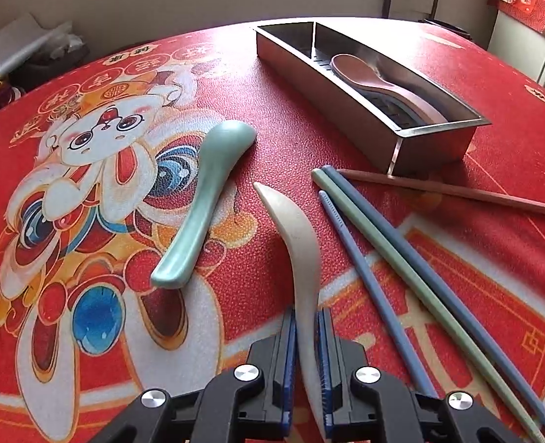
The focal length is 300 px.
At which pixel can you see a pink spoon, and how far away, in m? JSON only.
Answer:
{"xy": [371, 71], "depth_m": 0.262}

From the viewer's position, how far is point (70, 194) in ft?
0.64

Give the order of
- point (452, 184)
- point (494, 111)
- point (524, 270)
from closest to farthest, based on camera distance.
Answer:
point (524, 270)
point (452, 184)
point (494, 111)

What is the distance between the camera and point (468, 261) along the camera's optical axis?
0.14 m

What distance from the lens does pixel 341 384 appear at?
7.5 centimetres

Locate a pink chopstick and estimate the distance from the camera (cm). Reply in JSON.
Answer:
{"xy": [461, 193], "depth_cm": 17.5}

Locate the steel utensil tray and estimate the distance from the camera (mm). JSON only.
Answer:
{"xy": [435, 141], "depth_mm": 173}

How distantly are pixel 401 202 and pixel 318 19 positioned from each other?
0.51m

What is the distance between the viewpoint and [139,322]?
13.2 cm

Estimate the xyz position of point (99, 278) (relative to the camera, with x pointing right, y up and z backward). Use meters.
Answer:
(-0.098, -0.030, -0.148)

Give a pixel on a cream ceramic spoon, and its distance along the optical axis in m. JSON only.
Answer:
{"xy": [302, 255], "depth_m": 0.129}

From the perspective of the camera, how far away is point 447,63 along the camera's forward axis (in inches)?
14.46

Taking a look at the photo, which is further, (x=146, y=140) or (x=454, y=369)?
(x=146, y=140)

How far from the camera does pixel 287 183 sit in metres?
0.19

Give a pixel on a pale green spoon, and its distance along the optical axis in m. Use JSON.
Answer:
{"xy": [205, 205], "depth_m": 0.169}

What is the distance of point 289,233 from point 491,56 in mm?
656

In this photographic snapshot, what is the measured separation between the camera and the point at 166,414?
62 millimetres

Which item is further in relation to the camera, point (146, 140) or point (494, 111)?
point (494, 111)

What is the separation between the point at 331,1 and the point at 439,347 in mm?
1465

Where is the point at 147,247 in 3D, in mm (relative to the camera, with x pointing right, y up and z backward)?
(-71, -14, -161)

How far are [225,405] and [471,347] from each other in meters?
0.11

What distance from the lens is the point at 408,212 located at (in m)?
0.17
